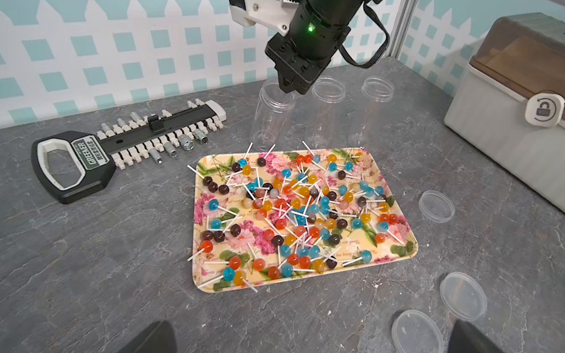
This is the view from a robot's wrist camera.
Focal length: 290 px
| the spot at pixel <451, 18> depth (from camera) | 72.2 cm |
| range the spot at pixel <528, 235> to the spot at pixel <451, 18> | 56.8 cm |
| camera range to the spot at pixel <406, 282> | 36.2 cm |
| estimated 3D distance, the spot at pixel <369, 36> to the spot at pixel <54, 193> | 80.4 cm |
| the spot at pixel <528, 235> camera range | 42.7 cm |
| depth of the spot at pixel <457, 15> | 70.7 cm |
| the spot at pixel <406, 282>–the spot at pixel <62, 309> distance | 39.4 cm |
